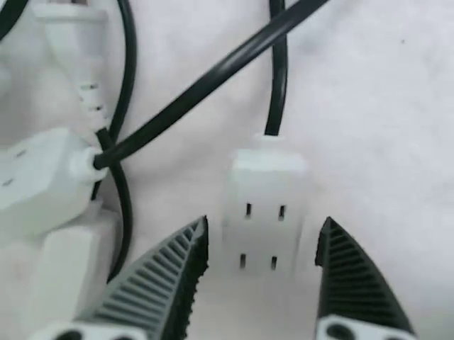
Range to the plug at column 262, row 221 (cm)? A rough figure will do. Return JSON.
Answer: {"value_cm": 11}
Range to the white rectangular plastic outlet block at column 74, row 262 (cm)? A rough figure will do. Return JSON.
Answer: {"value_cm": 11}
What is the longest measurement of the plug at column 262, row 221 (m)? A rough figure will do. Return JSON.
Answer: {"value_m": 0.05}
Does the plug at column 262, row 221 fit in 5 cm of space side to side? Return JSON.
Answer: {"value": true}
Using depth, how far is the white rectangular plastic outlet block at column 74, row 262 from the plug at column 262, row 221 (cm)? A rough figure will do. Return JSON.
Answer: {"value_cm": 7}
